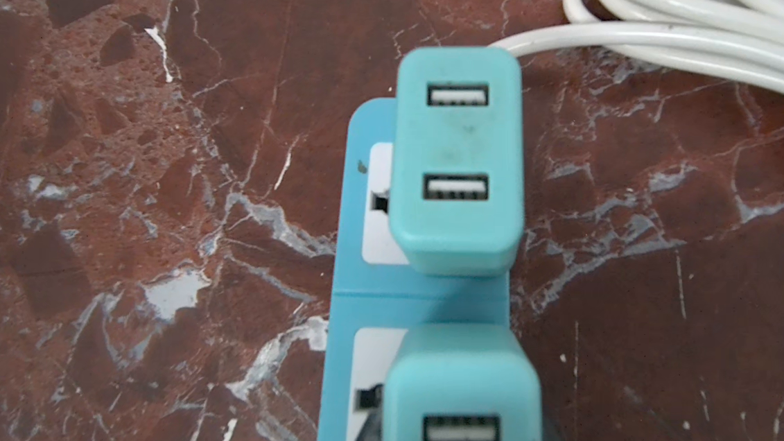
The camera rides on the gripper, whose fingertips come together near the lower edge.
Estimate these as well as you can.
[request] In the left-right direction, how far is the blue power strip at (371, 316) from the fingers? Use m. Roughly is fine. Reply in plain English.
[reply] Estimate: 0.02 metres left.
